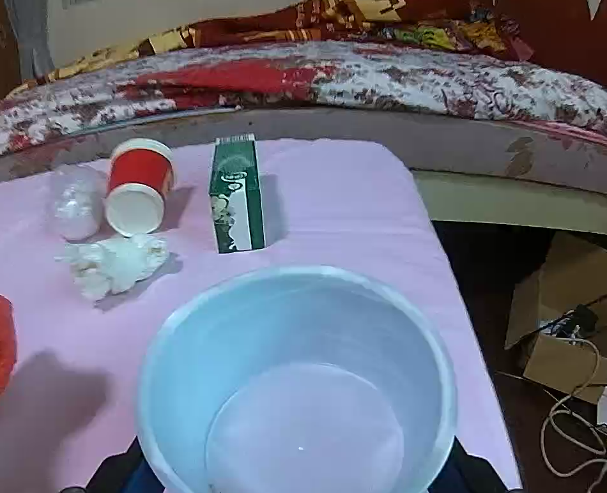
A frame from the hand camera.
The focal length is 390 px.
1. Give me the depth of the blue paper cup located at (296,405).
~12.8 centimeters
2. Between the spot at (374,147) and the spot at (542,165), which is nearer the lens?
the spot at (374,147)
3. How much is the distance from the blue paper cup located at (296,405) to the spot at (374,147)?
~41.3 centimeters
4. Compute the depth of the spot at (20,373) in camera coordinates.
~20.3 centimeters
5. Need to know if the spot at (576,330) is further from the camera than the spot at (268,466). (yes/no)
yes
6. In the actual world, the spot at (576,330) is how far from the spot at (13,133)?
~123.1 centimeters
7. Next, the distance between the spot at (20,373) and the spot at (268,466).
~20.0 centimeters
8. What distance is the spot at (13,133) from the camera at?
~55.5 centimeters
